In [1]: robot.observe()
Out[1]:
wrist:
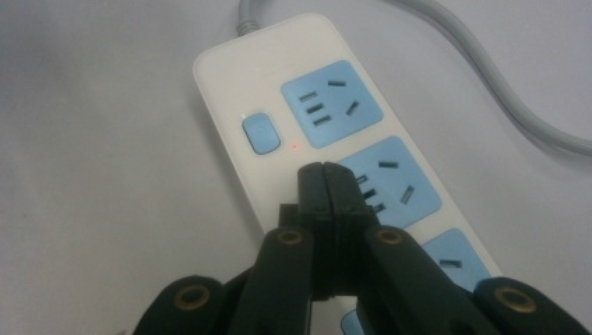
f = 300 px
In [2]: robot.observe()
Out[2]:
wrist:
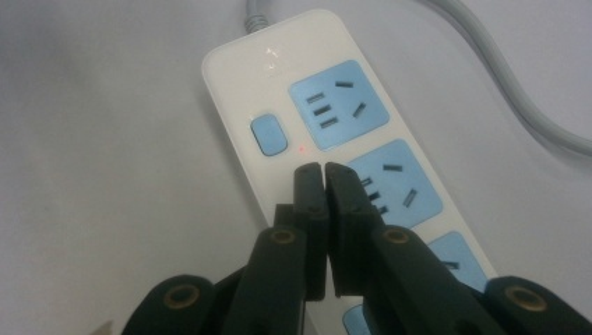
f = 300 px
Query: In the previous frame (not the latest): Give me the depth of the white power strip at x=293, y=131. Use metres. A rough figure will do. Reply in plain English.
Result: The scene depth at the white power strip at x=293, y=131 is 0.12 m.
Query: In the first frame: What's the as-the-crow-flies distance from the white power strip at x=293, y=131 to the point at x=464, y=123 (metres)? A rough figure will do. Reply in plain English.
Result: The actual distance between the white power strip at x=293, y=131 and the point at x=464, y=123 is close to 0.10 m.
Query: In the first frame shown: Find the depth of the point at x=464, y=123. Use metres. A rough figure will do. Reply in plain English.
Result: Looking through the camera, the point at x=464, y=123 is about 0.16 m away.
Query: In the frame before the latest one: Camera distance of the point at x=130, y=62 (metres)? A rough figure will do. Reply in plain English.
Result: The distance from the camera to the point at x=130, y=62 is 0.17 m.
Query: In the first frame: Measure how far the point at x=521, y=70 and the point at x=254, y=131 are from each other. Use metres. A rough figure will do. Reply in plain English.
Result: Measured in 3D, the distance from the point at x=521, y=70 to the point at x=254, y=131 is 0.16 m.
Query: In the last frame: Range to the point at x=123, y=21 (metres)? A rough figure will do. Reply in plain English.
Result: The estimated depth of the point at x=123, y=21 from the camera is 0.18 m.
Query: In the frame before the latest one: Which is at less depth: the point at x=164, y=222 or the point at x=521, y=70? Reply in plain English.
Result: Comparing how far the point at x=164, y=222 and the point at x=521, y=70 are from the camera, the nearer is the point at x=164, y=222.
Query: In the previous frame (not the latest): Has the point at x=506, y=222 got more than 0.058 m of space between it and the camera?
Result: Yes
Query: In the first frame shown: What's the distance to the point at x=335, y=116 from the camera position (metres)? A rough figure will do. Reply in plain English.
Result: The point at x=335, y=116 appears at a camera distance of 0.13 m.
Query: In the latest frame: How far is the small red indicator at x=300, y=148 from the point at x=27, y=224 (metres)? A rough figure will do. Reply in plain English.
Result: The distance of the small red indicator at x=300, y=148 from the point at x=27, y=224 is about 0.14 m.
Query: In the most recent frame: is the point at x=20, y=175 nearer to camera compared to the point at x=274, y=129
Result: No
